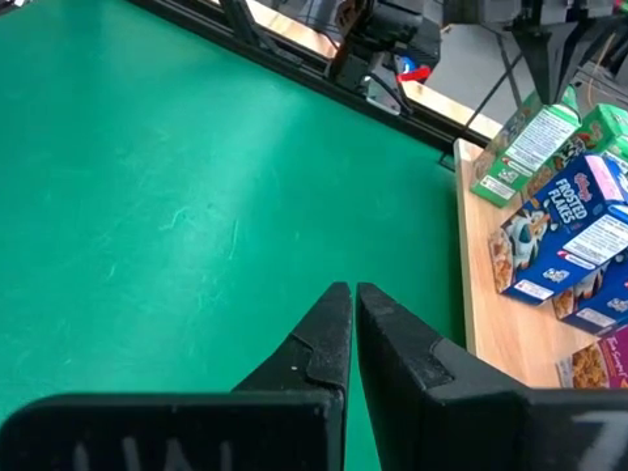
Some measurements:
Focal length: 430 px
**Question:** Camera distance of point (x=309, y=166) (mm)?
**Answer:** 468 millimetres

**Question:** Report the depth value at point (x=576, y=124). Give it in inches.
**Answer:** 15.7 inches

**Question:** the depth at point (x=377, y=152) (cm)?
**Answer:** 53.7 centimetres

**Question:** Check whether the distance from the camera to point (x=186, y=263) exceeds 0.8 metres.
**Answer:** Nope

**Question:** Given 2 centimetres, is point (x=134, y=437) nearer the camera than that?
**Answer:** Nope

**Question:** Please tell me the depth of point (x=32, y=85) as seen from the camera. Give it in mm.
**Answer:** 395 millimetres

